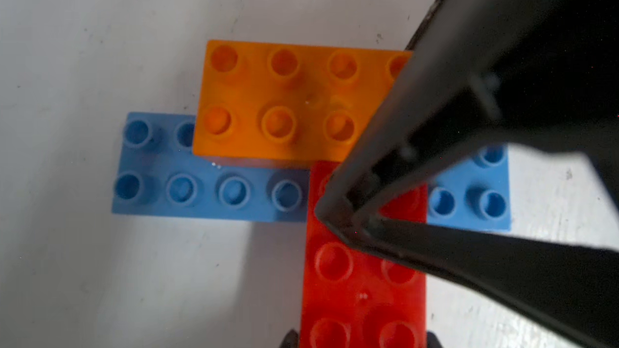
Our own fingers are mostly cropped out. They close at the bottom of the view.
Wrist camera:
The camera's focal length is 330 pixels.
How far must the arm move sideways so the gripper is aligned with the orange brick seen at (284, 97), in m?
The left-right offset of the orange brick seen at (284, 97) with respect to the end effector is 0.021 m to the left.
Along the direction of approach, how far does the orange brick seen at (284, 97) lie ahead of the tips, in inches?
In the gripper's forward direction, the gap from the tips to the orange brick seen at (284, 97) measures 1.1 in.
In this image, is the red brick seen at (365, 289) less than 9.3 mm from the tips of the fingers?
no
